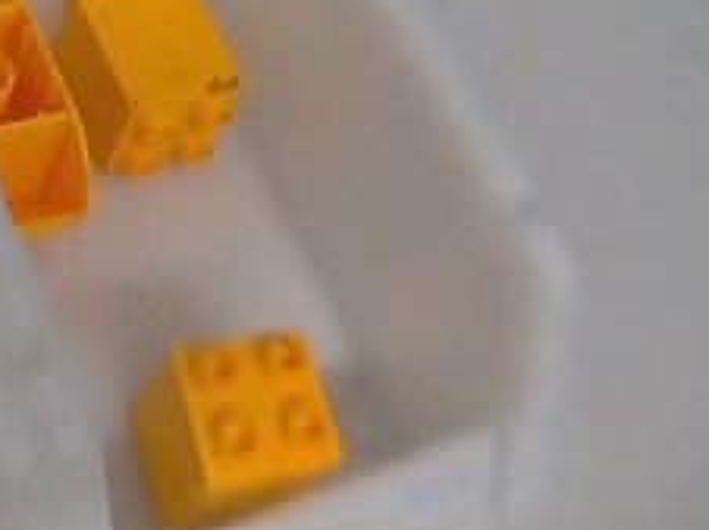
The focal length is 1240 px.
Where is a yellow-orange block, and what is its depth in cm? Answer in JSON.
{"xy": [233, 428], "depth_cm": 25.5}
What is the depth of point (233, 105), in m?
0.31
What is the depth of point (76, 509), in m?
0.21
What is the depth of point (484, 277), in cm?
26.6
